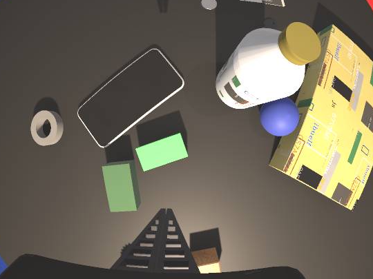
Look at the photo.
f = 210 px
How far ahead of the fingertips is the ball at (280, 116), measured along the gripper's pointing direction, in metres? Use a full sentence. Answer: The remaining forward travel before the fingers are even with the ball at (280, 116) is 0.109m.
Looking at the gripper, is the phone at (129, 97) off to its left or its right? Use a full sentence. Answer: To line up with the phone at (129, 97), the gripper must shift left.
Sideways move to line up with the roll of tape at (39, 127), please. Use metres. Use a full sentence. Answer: The arm's lateral step to align the jaws with the roll of tape at (39, 127) is 0.220m left.
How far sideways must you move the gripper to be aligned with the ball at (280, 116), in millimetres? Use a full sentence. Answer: For the fingers to line up with the ball at (280, 116), the hand should shift 134mm right.
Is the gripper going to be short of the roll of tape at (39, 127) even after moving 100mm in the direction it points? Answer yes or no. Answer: Yes
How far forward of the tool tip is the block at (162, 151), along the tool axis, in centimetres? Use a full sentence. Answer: The remaining forward travel before the fingers are even with the block at (162, 151) is 13.5cm.
